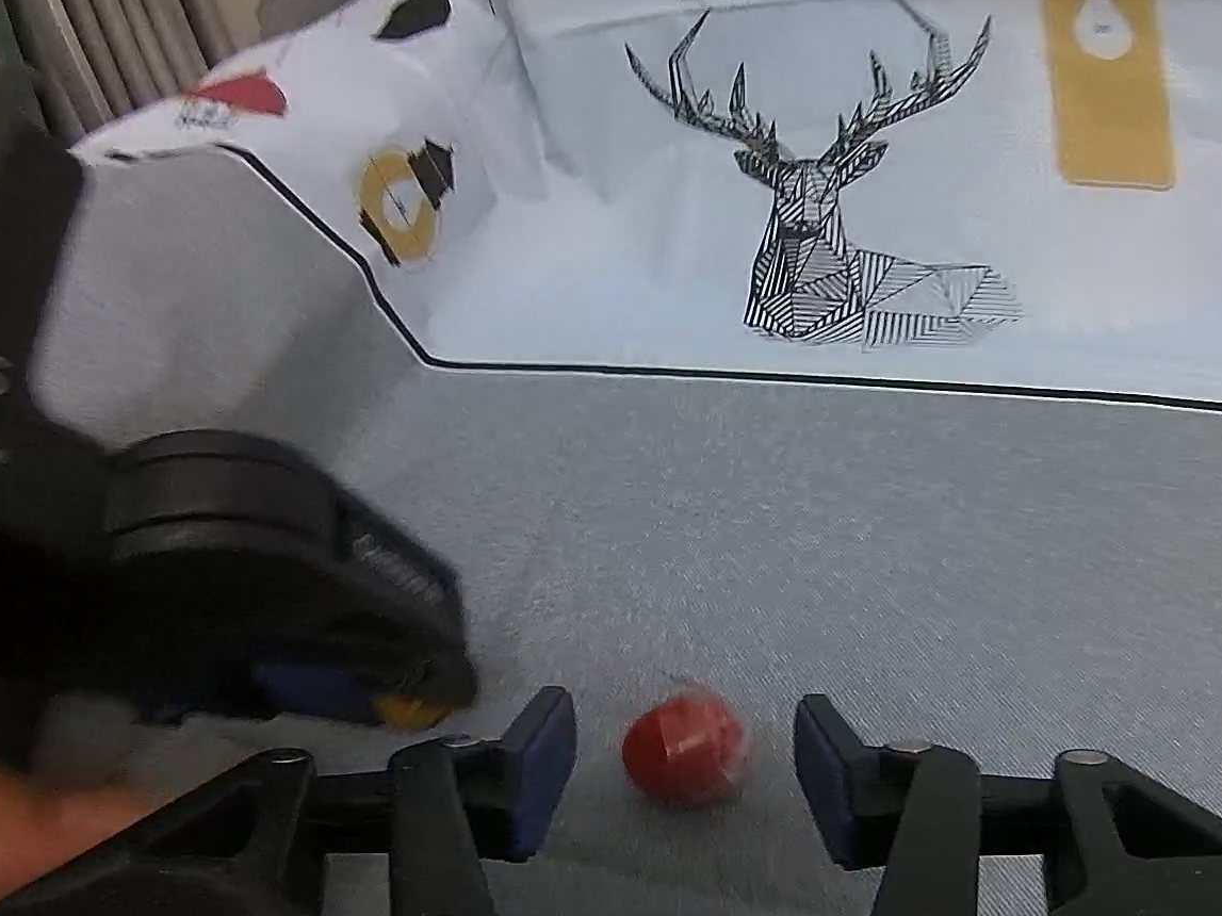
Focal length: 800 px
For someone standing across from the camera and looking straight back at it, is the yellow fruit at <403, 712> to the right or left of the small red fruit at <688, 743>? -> Right
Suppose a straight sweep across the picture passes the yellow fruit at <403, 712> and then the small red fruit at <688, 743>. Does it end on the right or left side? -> Right
